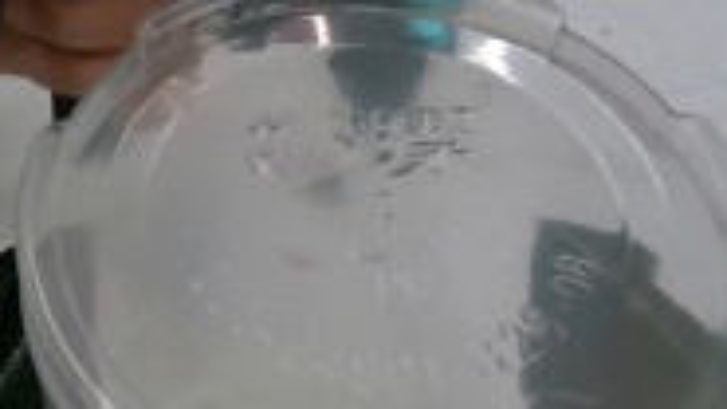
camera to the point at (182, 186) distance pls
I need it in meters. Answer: 0.081 meters
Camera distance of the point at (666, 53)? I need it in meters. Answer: 0.497 meters
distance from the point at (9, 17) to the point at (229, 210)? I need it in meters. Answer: 0.174 meters
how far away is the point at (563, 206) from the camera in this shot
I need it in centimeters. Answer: 9.0 centimeters
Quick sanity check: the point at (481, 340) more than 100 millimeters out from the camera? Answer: no
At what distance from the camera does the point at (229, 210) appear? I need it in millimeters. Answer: 81 millimeters
